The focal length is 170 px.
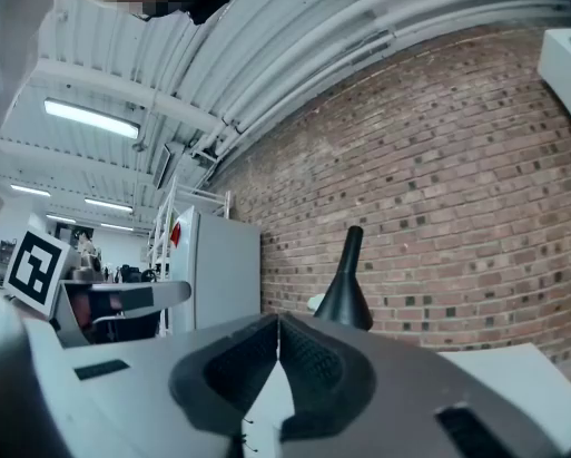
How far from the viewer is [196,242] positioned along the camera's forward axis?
0.90 meters

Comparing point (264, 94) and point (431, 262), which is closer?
point (431, 262)

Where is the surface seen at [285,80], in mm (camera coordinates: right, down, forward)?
(7, -1166, 1068)

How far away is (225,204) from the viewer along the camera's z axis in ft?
5.59

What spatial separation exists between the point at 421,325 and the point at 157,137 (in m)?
3.16

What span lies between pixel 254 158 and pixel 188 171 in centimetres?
118.7

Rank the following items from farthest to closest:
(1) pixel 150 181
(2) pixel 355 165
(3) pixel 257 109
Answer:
(1) pixel 150 181 > (3) pixel 257 109 > (2) pixel 355 165

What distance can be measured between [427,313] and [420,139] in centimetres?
82.2

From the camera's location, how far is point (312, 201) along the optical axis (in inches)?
42.62

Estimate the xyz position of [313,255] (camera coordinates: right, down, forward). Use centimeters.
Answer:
(17.0, 16.3, 101.4)

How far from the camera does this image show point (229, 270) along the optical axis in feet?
3.37

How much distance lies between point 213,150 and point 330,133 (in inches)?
55.31

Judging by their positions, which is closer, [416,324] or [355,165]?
[416,324]

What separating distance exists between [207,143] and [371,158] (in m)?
1.62

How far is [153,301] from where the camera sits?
13.5 cm

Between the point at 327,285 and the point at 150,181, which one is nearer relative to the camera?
the point at 327,285

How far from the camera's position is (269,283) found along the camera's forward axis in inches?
48.41

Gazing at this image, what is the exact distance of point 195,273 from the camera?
2.814ft

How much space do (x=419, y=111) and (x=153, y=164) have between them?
3.46 m

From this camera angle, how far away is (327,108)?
1.10m

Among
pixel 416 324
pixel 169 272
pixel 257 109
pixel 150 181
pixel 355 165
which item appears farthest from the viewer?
pixel 150 181

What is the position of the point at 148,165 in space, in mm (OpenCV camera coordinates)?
(-2376, -1103, 2323)

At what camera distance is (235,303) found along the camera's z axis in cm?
101.3
